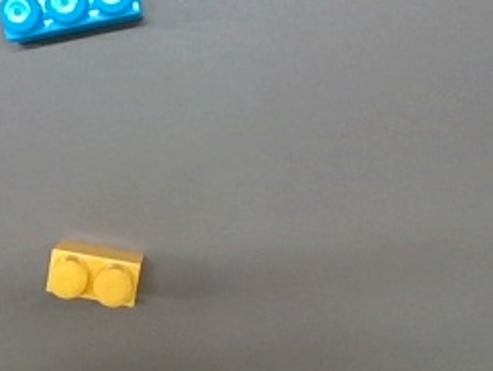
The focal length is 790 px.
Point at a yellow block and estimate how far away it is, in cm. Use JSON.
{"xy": [88, 272], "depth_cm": 54.6}
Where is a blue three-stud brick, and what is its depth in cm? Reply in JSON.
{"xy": [94, 3], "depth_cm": 53.3}
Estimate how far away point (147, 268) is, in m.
0.59
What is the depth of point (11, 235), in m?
0.59
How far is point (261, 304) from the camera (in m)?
0.58
